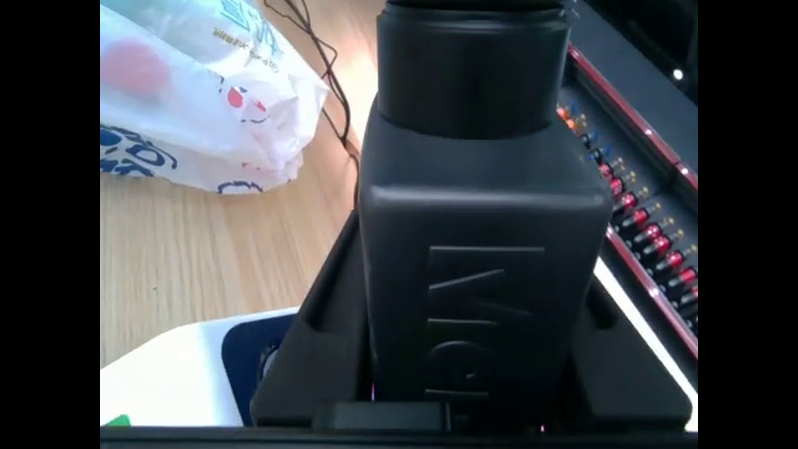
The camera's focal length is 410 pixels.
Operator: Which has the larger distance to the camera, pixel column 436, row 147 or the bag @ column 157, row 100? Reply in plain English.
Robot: Of pixel column 436, row 147 and the bag @ column 157, row 100, the one with the larger depth is the bag @ column 157, row 100.
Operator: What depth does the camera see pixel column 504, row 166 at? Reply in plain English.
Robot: The camera depth at pixel column 504, row 166 is 6.0 centimetres.
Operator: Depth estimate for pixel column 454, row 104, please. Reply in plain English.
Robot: The estimated depth of pixel column 454, row 104 from the camera is 6.3 centimetres.
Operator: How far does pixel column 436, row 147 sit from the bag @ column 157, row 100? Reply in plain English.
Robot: The direct distance between the bag @ column 157, row 100 and pixel column 436, row 147 works out to 14.0 centimetres.
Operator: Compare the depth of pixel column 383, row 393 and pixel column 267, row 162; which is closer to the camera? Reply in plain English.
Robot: For pixel column 383, row 393 versus pixel column 267, row 162, closer to the camera is pixel column 383, row 393.
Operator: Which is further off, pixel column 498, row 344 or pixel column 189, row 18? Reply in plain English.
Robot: Between pixel column 498, row 344 and pixel column 189, row 18, the more distant from the lens is pixel column 189, row 18.
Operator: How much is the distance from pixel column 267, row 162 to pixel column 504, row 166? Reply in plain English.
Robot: The straight-line distance between pixel column 267, row 162 and pixel column 504, row 166 is 21.9 centimetres.
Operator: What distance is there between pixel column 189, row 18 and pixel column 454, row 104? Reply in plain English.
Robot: distance from pixel column 189, row 18 to pixel column 454, row 104 is roughly 20.9 centimetres
